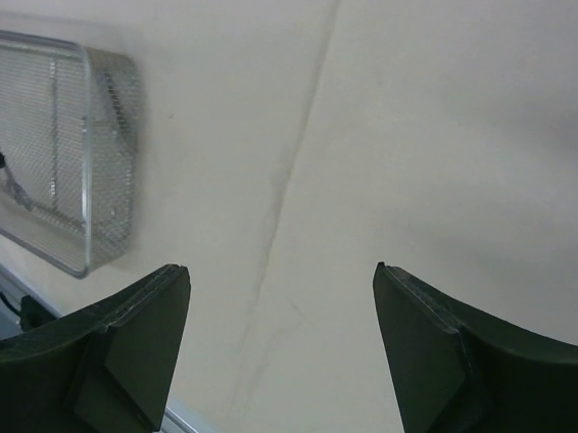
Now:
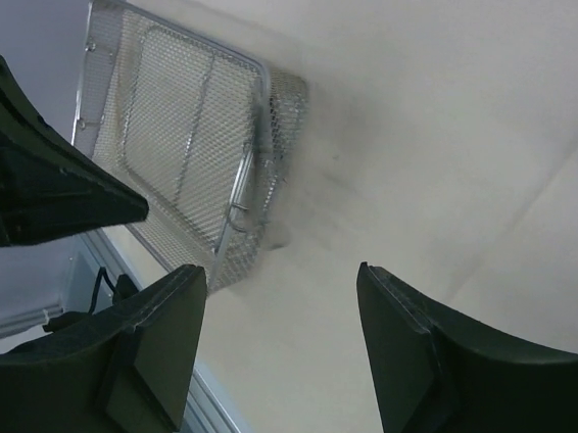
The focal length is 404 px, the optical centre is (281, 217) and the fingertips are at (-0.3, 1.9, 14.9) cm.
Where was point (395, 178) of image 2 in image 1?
[217, 118]
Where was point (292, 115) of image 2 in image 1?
[129, 92]
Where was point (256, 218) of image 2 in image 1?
[121, 192]
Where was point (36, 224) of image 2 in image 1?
out of view
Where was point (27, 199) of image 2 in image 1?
out of view
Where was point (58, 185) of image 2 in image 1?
out of view
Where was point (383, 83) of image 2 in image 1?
[187, 41]
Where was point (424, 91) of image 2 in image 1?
[217, 38]
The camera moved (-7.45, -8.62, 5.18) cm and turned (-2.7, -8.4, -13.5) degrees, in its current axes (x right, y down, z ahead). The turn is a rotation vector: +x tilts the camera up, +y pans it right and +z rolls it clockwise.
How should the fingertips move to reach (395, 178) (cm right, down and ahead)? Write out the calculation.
Match in image 1: (217, 118)
Lens distortion: small
Without the rotation = (217, 118) rotated by (2.7, 8.4, 13.5) degrees = (303, 93)
Disparity in x = 303 - 395 = -92 px
Pixels from centre = 303 - 281 = 22 px
Depth = (focal length * move right - pixels from centre * move ahead) / disparity = (404 * (-7.45) - 22 * 5.18) / (-92) = (-3009.8 - 113.96) / (-92) = -3123.76 / (-92) = 34.0 cm
Right of the camera = (x - centre x) * depth / focal length = (395 - 281) * 34.0 / 404 = 9.6 cm
Down from the camera = (y - centre y) * depth / focal length = (178 - 217) * 34.0 / 404 = -3.3 cm
From the fingertips = (right, down, depth) - fingertips = (9.6, -3.3, 34.0) - (-0.3, 1.9, 14.9) = (9.9, -5.2, 19.1) cm
Would the fingertips close on that exact spot? no
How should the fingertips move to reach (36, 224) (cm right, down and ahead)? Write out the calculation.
Match in image 1: out of view, so can't triangulate
Estimated depth ~ 24.2 cm
Right of the camera ~ -14.9 cm
Down from the camera ~ 0.4 cm
From the fingertips = (right, down, depth) - fingertips = (-14.9, 0.4, 24.2) - (-0.3, 1.9, 14.9) = (-14.6, -1.5, 9.3) cm
Would the fingertips close on that exact spot? no
